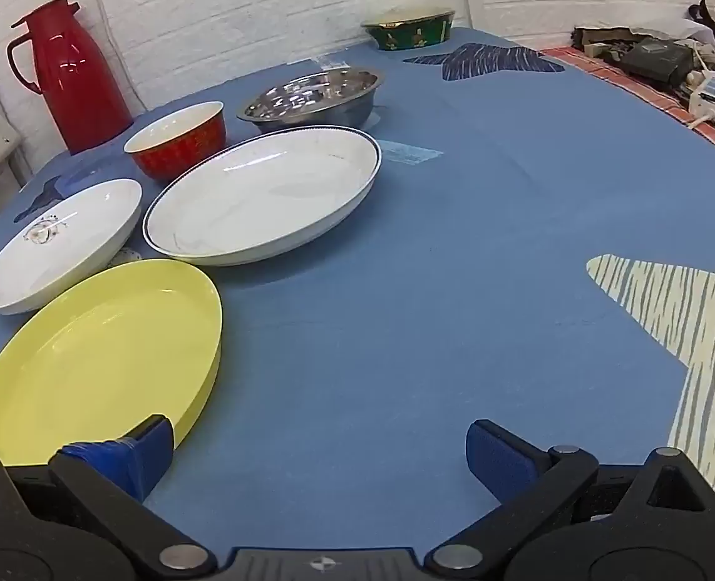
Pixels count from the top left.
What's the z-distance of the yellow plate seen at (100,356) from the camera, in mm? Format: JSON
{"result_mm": 251}
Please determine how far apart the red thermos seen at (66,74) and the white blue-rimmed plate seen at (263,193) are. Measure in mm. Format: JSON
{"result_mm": 590}
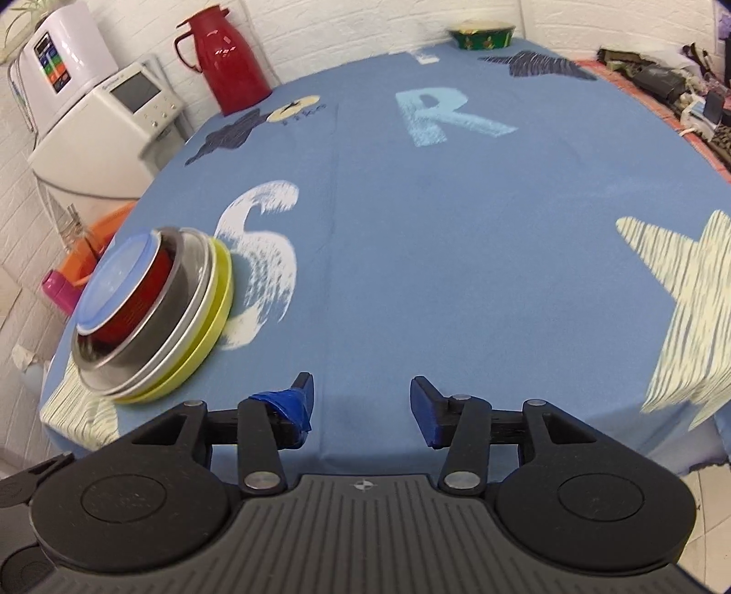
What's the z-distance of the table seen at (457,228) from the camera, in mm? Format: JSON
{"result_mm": 247}
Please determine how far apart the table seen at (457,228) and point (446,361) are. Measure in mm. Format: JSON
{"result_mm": 109}
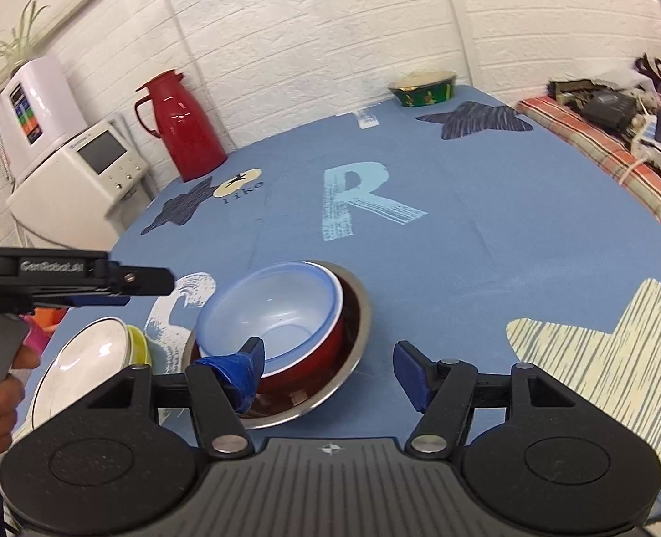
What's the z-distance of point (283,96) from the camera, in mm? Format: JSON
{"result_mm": 791}
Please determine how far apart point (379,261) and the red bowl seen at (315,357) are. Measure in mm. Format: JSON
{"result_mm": 154}
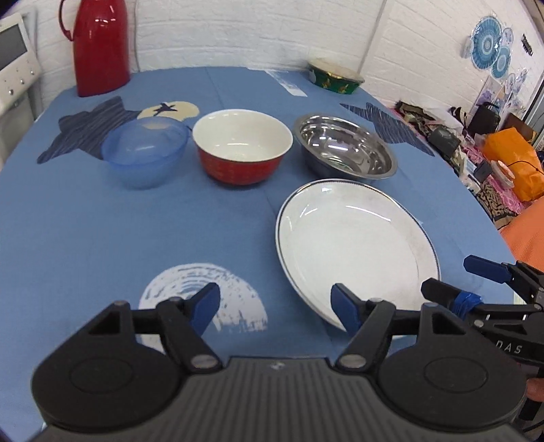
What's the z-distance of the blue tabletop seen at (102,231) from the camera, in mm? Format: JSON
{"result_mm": 203}
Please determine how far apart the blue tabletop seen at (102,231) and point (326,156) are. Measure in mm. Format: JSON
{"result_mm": 293}
